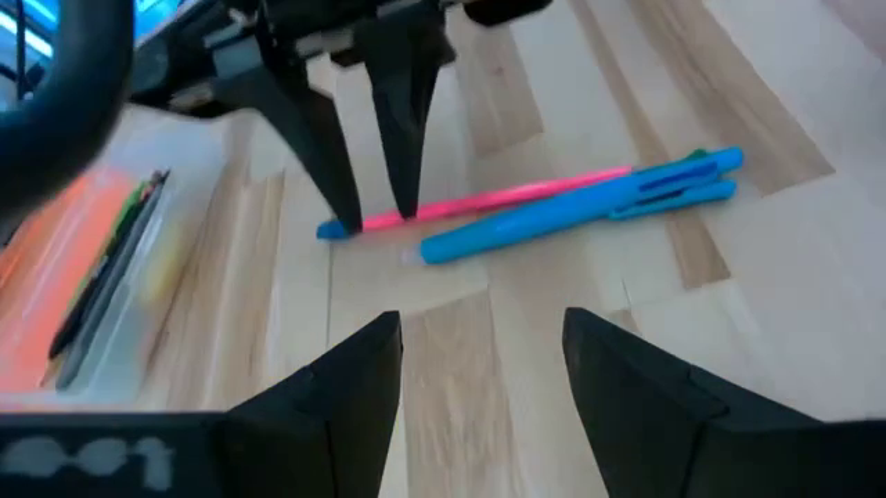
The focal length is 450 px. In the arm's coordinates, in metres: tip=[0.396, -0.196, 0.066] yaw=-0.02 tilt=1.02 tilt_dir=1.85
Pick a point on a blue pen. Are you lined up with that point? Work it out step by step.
Blue pen: at (681, 184)
Spot straight below the gripper: (558, 404)
Error right in the picture ≈ 0.061 m
Error up in the picture ≈ 0.069 m
Picture right, in the arm's axes = (cos(yaw), sin(yaw)) = (cos(-0.02), sin(-0.02)) = (1.000, -0.020)
Picture up, in the arm's axes = (-sin(yaw), cos(yaw)) = (0.020, 1.000)
Move = error right × picture right + error up × picture up = 0.061 × (1.000, -0.020) + 0.069 × (0.020, 1.000) = (0.062, 0.068) m
New position = tip + move = (0.396, -0.196) + (0.062, 0.068) = (0.458, -0.128) m
Length of the move = √(0.062² + 0.068²) = 0.092 m
Lined up (within 0.02 m)? 0.092 ≥ 0.02, so no
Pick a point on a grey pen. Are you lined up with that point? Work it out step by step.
Grey pen: at (93, 317)
Spot straight below the gripper: (558, 404)
Error right in the picture ≈ -0.297 m
Error up in the picture ≈ 0.086 m
Picture right, in the arm's axes = (cos(yaw), sin(yaw)) = (cos(-0.02), sin(-0.02)) = (1.000, -0.020)
Picture up, in the arm's axes = (-sin(yaw), cos(yaw)) = (0.020, 1.000)
Move = error right × picture right + error up × picture up = -0.297 × (1.000, -0.020) + 0.086 × (0.020, 1.000) = (-0.295, 0.092) m
New position = tip + move = (0.396, -0.196) + (-0.295, 0.092) = (0.101, -0.104) m
Length of the move = √((-0.295)² + 0.092²) = 0.309 m
Lined up (within 0.02 m)? 0.309 ≥ 0.02, so no
